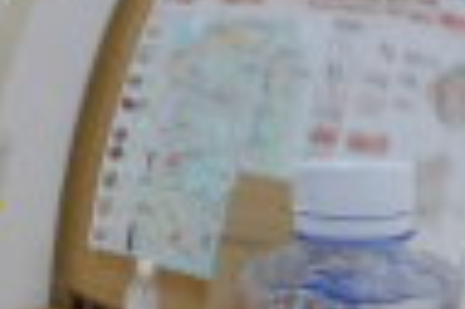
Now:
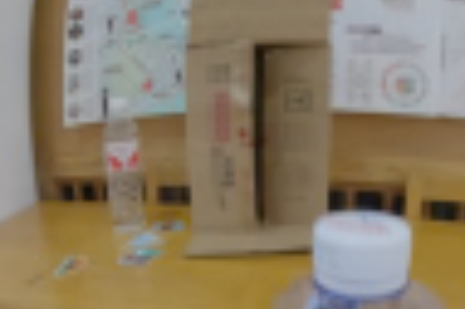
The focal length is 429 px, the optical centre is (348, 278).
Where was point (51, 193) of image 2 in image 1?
[62, 302]
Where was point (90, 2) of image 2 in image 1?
[135, 126]
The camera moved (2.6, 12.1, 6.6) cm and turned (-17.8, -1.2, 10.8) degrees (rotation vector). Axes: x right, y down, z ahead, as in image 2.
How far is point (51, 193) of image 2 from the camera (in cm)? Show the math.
In image 1: (62, 302)
Lens distortion: too large to triangulate
Depth by eye ≈ 89.0 cm
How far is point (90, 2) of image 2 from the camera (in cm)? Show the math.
In image 1: (135, 126)
Lens distortion: too large to triangulate
Depth by eye ≈ 68.3 cm
